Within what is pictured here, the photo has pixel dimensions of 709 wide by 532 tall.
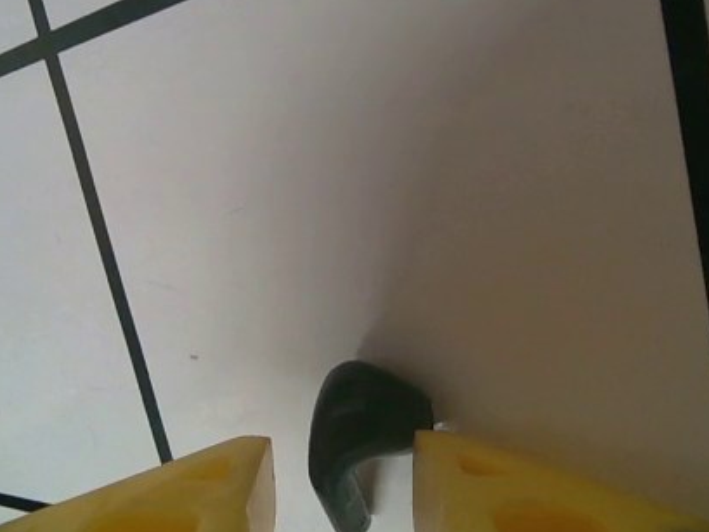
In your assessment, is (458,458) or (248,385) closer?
(458,458)

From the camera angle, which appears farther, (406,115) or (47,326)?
(47,326)

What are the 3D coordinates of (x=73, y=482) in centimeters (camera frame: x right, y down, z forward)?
(-6.4, 4.9, 15.6)

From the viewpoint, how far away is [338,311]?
0.103 m

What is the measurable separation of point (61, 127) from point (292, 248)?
53mm

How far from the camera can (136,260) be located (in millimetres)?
123

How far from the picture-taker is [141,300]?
12.5 centimetres

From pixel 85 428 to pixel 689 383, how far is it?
119mm

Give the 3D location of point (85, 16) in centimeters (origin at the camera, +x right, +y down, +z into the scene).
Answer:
(-4.5, -4.2, 11.1)

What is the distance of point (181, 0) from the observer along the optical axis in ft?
0.328

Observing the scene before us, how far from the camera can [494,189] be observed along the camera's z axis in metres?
0.085

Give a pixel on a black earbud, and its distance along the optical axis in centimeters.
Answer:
(351, 427), 9.4 centimeters

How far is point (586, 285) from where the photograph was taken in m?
0.083

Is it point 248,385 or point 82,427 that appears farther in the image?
point 82,427

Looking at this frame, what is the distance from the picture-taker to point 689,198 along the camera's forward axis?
0.075m

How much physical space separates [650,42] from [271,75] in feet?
0.164

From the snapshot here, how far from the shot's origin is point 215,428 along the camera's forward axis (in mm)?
126
